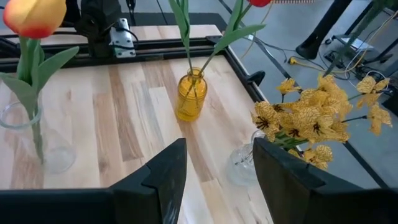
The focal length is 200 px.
Query: how far ahead along the gripper direction is the yellow spray @ <311, 121>
In cm, please. Answer in JSON.
Result: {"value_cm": 6.0}
Query: To grab the yellow spray @ <311, 121>, do I steer left or right? Answer in JSON.
Result: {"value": "right"}
